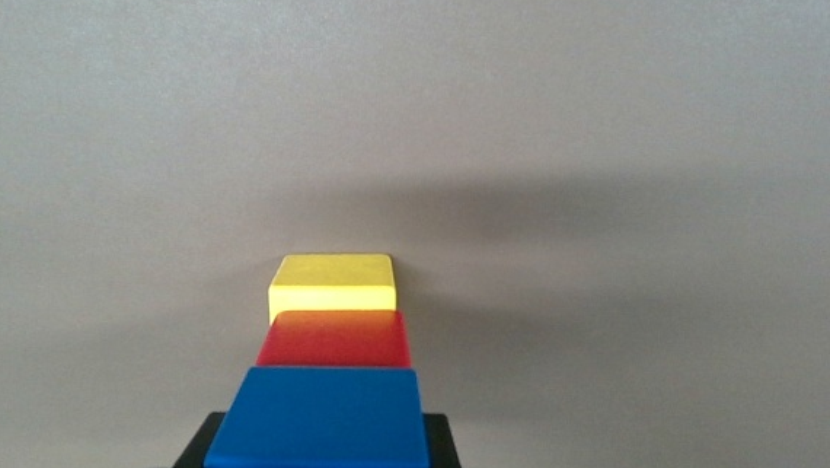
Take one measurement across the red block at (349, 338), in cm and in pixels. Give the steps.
Actual size ~ 4.8 cm
Edge pixels: (267, 338), (406, 338)
Apparent size = 406 - 267 = 139 px
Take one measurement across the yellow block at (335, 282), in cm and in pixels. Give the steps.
Actual size ~ 5.0 cm
Edge pixels: (268, 290), (392, 277)
Apparent size = sqrt((392 - 268)**2 + (290 - 277)**2) = 125 px
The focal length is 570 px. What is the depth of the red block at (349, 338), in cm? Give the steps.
Depth = focal length * actual size / apparent size = 570 * 4.8 / 139 = 19.7 cm
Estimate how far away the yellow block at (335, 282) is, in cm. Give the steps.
Depth = focal length * actual size / apparent size = 570 * 5.0 / 125 = 22.8 cm
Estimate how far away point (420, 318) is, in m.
0.273
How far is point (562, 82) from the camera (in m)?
0.246
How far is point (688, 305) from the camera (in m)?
0.272
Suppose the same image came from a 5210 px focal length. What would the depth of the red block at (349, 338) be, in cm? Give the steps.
Depth = focal length * actual size / apparent size = 5210 * 4.8 / 139 = 179.9 cm
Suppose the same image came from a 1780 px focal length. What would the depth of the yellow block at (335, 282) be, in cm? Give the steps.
Depth = focal length * actual size / apparent size = 1780 * 5.0 / 125 = 71.2 cm
